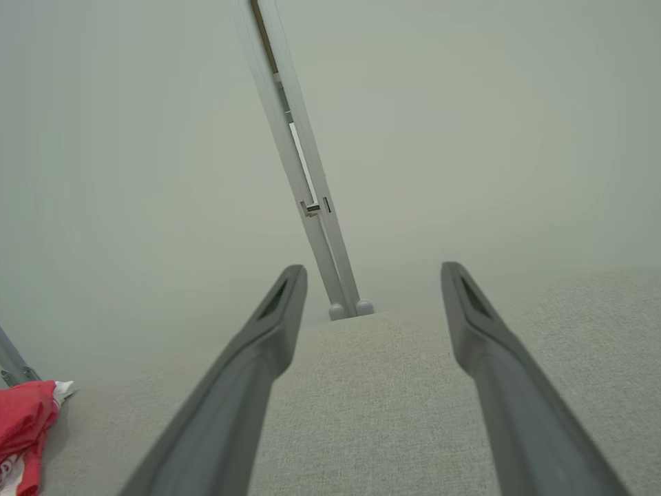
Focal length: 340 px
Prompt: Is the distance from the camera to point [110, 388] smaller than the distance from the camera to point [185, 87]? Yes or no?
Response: Yes

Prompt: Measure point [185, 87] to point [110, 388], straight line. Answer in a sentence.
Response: The real-world distance between point [185, 87] and point [110, 388] is approximately 567 millimeters.

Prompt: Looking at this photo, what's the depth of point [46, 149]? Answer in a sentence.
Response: The depth of point [46, 149] is 814 millimeters.

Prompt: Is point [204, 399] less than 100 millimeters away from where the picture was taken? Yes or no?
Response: Yes

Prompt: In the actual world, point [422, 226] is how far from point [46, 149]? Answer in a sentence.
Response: The segment joining point [422, 226] and point [46, 149] has a length of 875 millimeters.

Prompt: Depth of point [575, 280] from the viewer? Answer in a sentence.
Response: The estimated depth of point [575, 280] from the camera is 436 millimeters.

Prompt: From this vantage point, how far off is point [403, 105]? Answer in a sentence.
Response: From the lens, point [403, 105] is about 645 millimeters away.

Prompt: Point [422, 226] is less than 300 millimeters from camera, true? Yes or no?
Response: No

